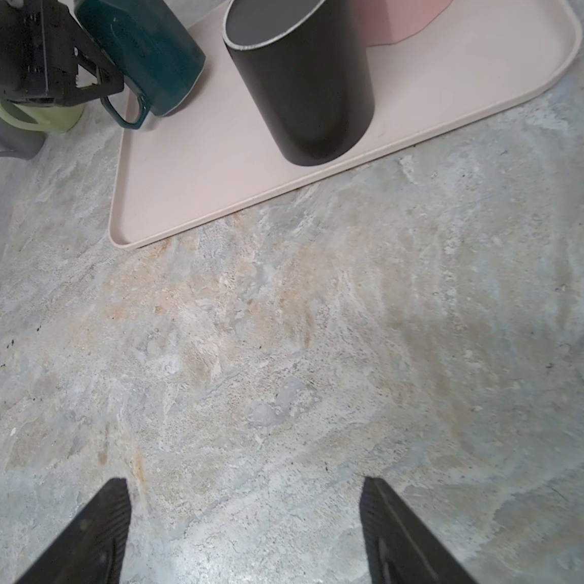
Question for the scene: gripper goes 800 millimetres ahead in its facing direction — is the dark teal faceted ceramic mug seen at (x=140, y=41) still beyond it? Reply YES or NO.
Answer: NO.
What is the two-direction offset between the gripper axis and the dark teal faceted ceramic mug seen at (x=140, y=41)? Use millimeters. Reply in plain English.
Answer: Move 106 millimetres to the left and 148 millimetres up.
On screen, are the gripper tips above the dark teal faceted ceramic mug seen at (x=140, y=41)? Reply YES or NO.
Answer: NO.
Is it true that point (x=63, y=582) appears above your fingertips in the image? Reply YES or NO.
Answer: NO.
